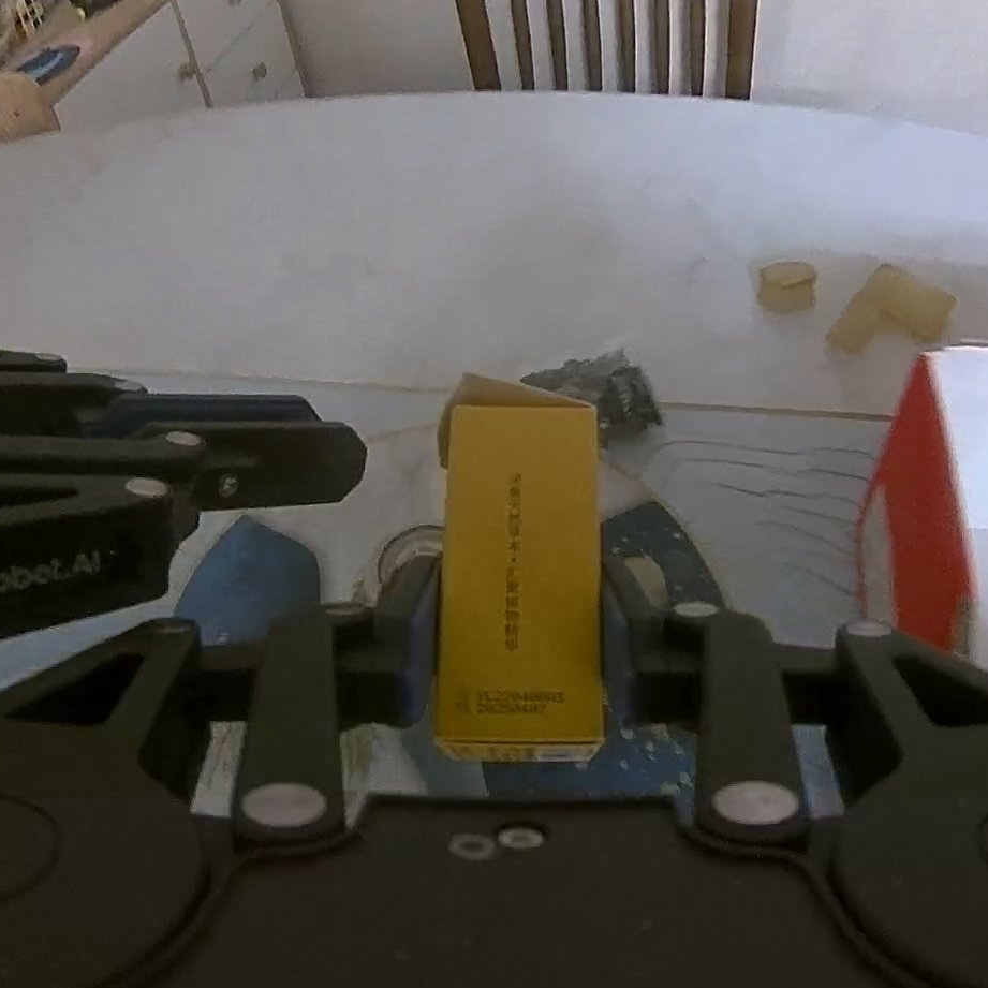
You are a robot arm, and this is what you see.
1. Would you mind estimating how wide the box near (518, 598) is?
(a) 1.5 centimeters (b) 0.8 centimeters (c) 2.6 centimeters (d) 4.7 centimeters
c
